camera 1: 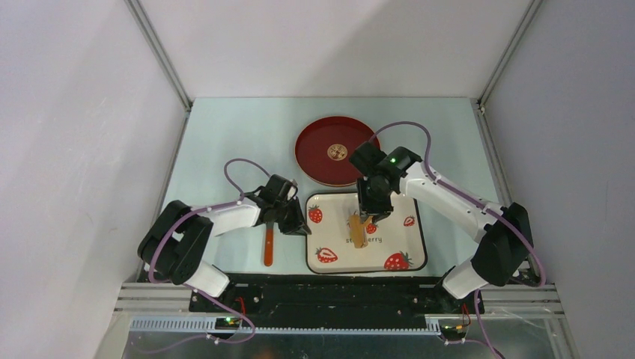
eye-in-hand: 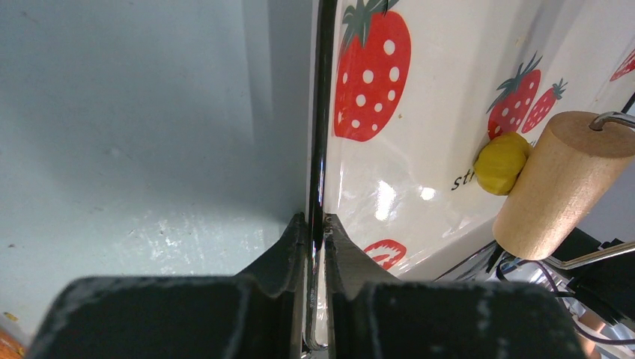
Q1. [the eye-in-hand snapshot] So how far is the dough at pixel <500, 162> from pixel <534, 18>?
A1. 0.080m.

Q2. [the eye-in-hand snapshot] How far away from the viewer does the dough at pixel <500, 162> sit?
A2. 0.198m.

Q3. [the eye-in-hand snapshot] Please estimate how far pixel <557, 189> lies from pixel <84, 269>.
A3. 0.219m.

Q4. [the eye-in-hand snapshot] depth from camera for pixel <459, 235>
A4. 0.286m.

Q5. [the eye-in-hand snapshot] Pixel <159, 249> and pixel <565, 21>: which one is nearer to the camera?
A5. Pixel <159, 249>.

